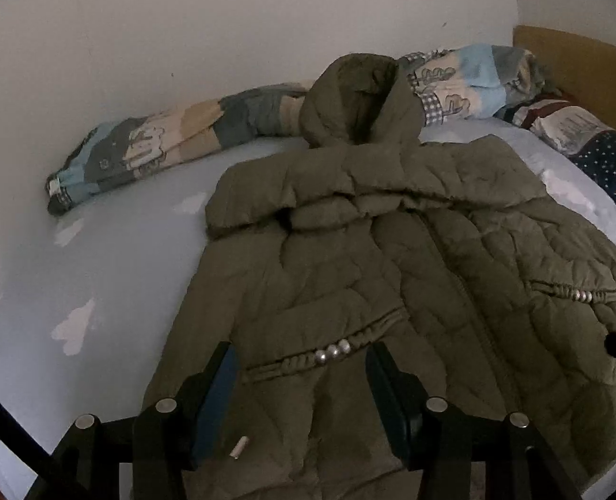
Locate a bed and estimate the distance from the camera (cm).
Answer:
[67,287], 37.6 cm

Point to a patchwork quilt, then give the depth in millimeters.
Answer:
[153,145], 696 millimeters

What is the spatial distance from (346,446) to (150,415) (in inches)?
5.30

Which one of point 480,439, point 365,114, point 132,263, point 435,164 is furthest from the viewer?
point 365,114

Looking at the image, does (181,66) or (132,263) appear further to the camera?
(181,66)

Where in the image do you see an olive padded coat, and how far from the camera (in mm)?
[399, 263], 261 mm

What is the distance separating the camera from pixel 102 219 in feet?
1.831

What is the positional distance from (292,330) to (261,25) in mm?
1172

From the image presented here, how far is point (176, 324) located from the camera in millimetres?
238

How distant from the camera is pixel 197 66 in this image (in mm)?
960

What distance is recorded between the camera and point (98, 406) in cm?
21.0

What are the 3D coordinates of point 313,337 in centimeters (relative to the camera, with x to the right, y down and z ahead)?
(0.4, 6.6, 21.5)

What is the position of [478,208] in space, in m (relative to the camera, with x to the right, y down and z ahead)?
(0.204, -0.053, 0.306)

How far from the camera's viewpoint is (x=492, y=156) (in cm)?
39.4

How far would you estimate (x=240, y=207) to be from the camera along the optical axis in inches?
13.27

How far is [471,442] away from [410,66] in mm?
970

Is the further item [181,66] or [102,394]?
[181,66]

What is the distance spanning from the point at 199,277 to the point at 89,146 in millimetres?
848

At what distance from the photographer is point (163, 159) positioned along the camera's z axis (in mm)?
702

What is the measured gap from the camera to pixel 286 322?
0.749 feet
